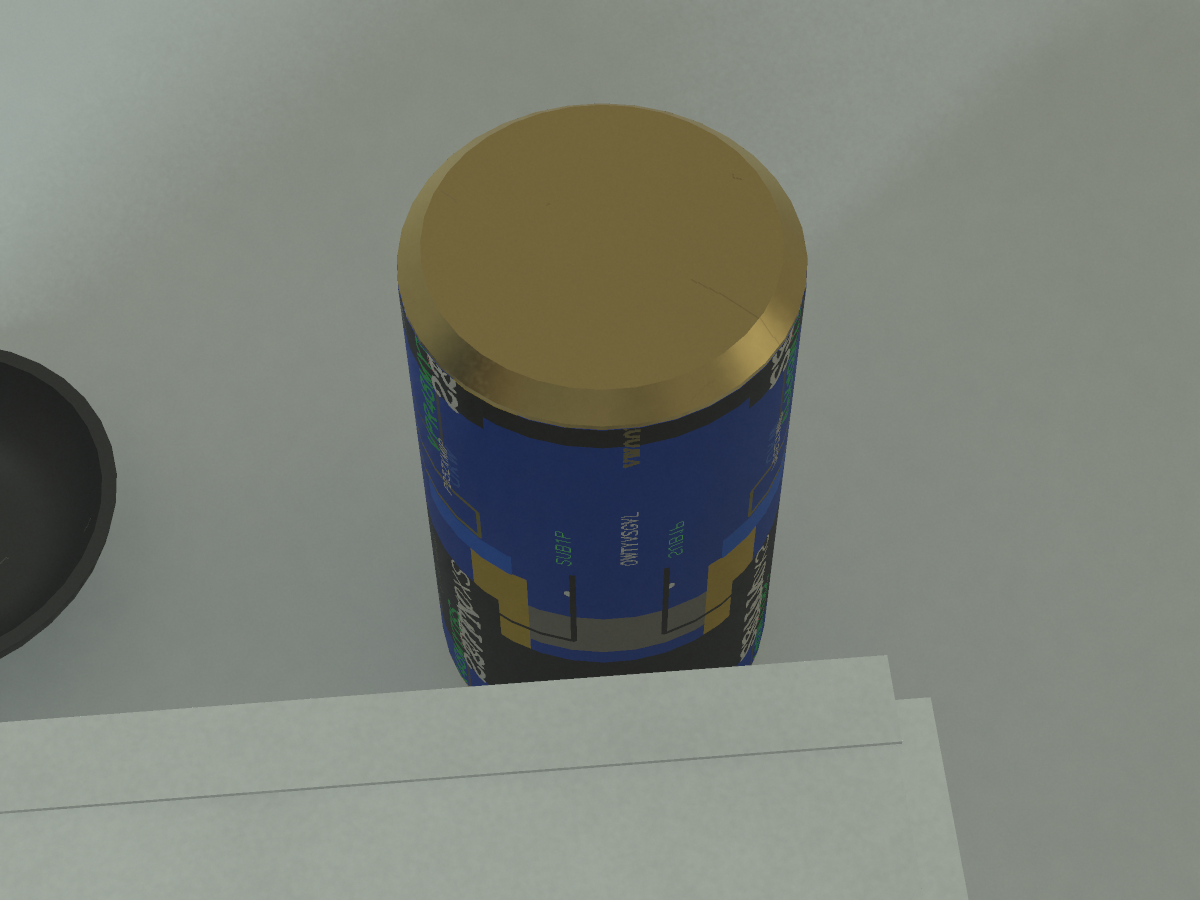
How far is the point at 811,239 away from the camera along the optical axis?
501 mm

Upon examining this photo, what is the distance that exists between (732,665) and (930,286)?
11.9cm

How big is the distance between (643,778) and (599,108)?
18.2 centimetres

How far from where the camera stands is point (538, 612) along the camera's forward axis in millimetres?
382

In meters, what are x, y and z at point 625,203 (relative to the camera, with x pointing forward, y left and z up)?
(0.349, -0.004, 0.040)

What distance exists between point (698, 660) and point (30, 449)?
0.155 metres

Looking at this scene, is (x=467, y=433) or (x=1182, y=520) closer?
(x=467, y=433)

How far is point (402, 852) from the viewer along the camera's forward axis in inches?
7.75

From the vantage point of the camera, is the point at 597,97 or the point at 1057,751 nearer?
the point at 1057,751

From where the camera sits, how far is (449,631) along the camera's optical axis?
0.425 metres

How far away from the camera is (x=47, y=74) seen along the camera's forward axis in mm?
530

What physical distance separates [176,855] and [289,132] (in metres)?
0.344

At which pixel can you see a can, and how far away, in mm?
(601, 391), 329 mm

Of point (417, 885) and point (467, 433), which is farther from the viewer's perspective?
point (467, 433)

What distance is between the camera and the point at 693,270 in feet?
1.120

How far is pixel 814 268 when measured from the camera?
49.6 cm

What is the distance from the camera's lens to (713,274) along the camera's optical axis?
34.1cm

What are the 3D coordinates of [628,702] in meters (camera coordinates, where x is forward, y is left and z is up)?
(0.205, -0.003, -0.024)
